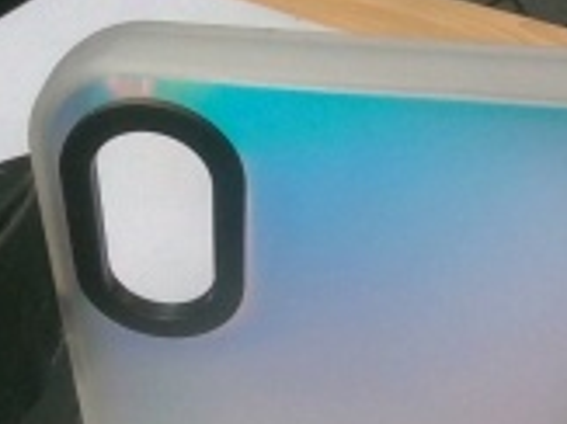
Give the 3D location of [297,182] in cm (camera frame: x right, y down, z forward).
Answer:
(0.1, -0.3, 7.0)

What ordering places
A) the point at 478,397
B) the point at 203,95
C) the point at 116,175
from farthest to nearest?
the point at 116,175 > the point at 478,397 > the point at 203,95

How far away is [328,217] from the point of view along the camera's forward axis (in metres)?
0.072

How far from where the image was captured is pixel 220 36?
6.7 cm

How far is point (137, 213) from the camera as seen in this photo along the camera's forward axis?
38.3 cm

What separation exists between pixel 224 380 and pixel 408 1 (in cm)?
48.3

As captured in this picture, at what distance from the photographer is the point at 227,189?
0.231 ft

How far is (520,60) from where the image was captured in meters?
0.066

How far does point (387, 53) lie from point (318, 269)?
2.2 centimetres

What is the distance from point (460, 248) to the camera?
7.3 centimetres

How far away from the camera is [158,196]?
39.1 cm

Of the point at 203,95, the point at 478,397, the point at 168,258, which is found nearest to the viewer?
the point at 203,95

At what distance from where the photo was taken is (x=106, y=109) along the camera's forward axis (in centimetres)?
6.6

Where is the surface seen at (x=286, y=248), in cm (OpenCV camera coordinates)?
(0.0, 0.3, 7.4)

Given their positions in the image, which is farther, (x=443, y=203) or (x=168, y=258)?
(x=168, y=258)

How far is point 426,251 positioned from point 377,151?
1.2cm

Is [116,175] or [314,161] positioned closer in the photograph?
[314,161]

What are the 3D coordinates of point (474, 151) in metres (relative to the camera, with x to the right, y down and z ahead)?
(0.017, -0.006, 0.067)

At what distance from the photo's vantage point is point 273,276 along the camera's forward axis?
0.249 feet

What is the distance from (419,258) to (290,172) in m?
0.016

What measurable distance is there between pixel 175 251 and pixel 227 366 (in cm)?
28.3

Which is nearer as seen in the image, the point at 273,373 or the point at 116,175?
the point at 273,373
